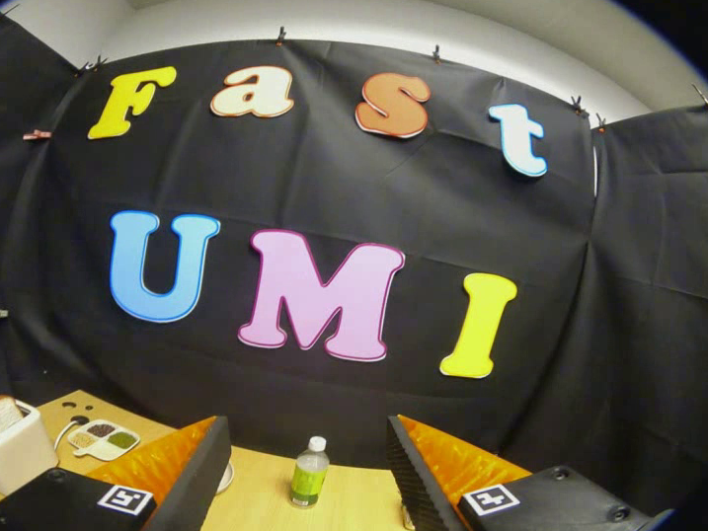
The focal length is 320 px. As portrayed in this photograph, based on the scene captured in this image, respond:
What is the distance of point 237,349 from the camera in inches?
28.51

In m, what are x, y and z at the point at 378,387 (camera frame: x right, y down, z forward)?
(0.067, 0.340, 0.741)

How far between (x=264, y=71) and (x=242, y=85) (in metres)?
0.081

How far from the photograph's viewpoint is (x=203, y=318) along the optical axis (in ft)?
2.374

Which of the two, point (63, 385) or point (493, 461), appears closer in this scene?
point (493, 461)

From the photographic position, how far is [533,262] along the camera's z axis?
783mm

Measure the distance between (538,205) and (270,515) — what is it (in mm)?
1071

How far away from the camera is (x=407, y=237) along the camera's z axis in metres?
0.761

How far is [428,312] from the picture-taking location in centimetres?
75.8

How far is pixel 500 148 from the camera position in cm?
78.6

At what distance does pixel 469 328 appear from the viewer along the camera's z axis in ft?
2.515

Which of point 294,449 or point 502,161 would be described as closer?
point 294,449

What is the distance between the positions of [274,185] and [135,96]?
2.147 ft

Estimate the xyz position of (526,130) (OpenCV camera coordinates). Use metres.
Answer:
(0.529, -0.471, 0.792)

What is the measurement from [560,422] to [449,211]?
79.8 cm

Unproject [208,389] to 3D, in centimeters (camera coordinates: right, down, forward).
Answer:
(-37.0, 36.4, 71.6)

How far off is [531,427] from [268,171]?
112.0cm

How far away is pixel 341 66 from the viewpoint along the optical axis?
766 mm

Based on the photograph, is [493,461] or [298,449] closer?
[493,461]

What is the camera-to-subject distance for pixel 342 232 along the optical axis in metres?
0.750

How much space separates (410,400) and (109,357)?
2.845ft
